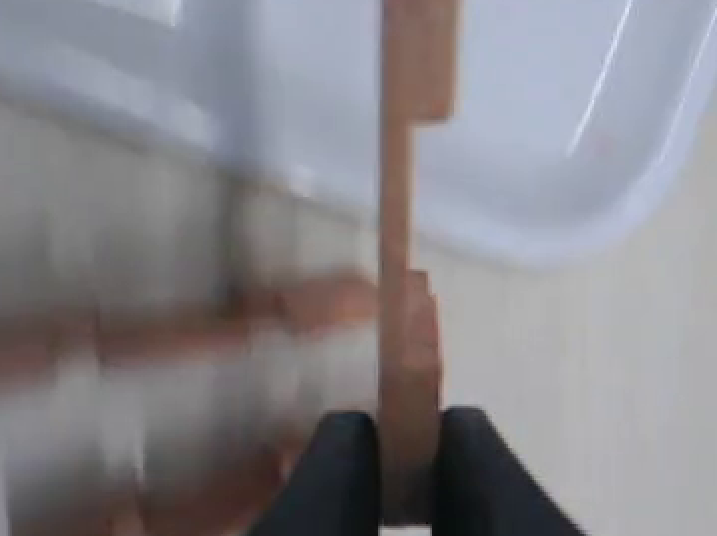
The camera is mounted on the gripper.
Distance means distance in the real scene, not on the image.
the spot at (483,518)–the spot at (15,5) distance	12 cm
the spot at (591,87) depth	20 cm
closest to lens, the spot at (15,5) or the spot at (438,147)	the spot at (15,5)
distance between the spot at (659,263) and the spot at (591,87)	4 cm
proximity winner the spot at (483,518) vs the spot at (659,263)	the spot at (483,518)
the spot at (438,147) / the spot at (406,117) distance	10 cm
